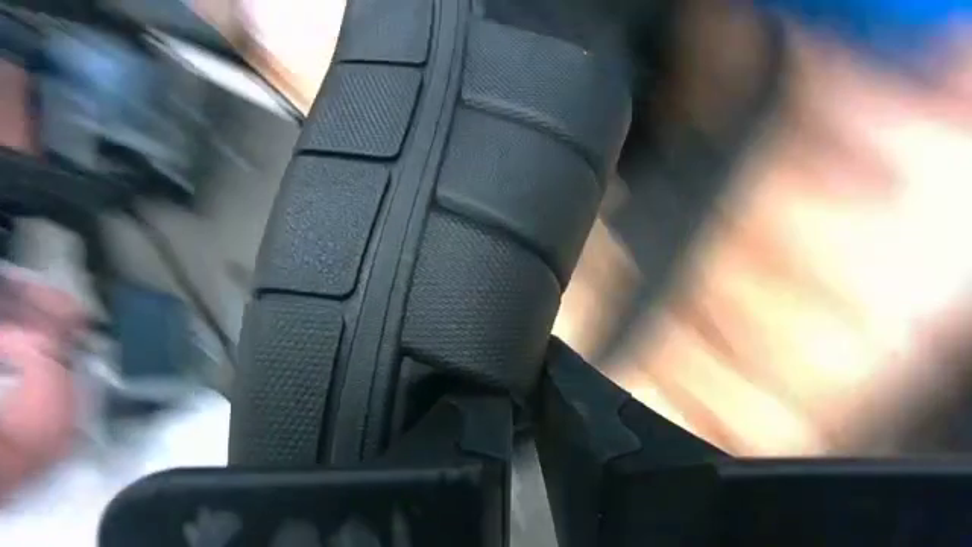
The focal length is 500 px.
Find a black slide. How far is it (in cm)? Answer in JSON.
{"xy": [453, 161], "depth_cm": 9.2}
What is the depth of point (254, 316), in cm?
8.3
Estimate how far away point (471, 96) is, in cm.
9.6
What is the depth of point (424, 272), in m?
0.085
